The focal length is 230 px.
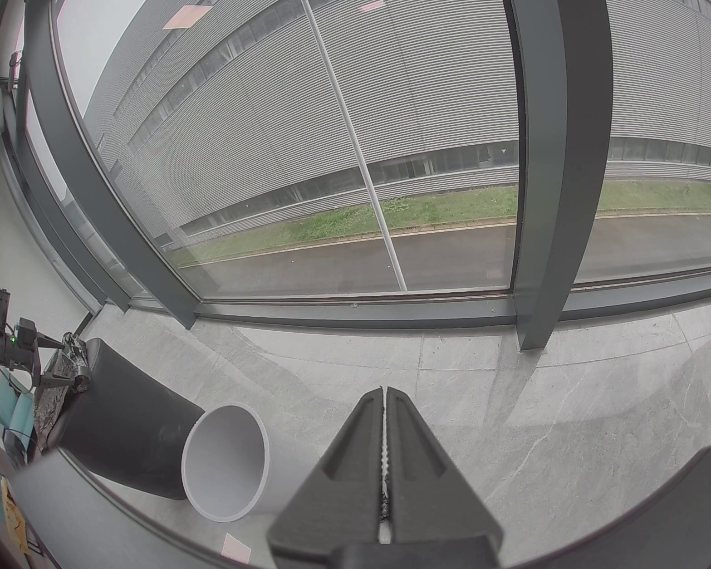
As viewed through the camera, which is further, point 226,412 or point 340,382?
point 340,382

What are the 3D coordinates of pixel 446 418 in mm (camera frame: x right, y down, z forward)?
(199, 308, 473)

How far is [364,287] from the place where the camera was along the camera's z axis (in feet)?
2.370

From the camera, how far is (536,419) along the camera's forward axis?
1.251 ft

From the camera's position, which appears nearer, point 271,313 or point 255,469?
point 255,469

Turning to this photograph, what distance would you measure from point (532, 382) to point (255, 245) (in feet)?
2.820

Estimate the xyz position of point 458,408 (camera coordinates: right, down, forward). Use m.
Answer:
(0.230, 0.288, 0.475)

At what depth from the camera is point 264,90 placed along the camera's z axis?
0.378 metres

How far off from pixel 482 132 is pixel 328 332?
0.692m

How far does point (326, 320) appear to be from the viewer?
29.99 inches

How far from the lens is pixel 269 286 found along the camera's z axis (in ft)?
2.839

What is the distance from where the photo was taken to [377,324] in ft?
2.289

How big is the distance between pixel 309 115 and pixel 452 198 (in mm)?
340

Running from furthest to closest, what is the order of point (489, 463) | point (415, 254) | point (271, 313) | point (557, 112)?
1. point (271, 313)
2. point (415, 254)
3. point (489, 463)
4. point (557, 112)

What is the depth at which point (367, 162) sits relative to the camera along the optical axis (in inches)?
17.49

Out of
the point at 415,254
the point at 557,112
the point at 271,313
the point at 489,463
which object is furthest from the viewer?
the point at 271,313

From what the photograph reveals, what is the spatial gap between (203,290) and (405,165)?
1.104 meters

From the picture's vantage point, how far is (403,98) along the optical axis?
0.335 m

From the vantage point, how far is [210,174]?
1.862 ft

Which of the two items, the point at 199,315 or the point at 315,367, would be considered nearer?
the point at 315,367

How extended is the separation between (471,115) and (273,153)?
0.428 m

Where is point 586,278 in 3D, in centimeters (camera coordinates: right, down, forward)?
(63.7, -0.3, 46.7)

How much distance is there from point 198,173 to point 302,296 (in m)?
0.527
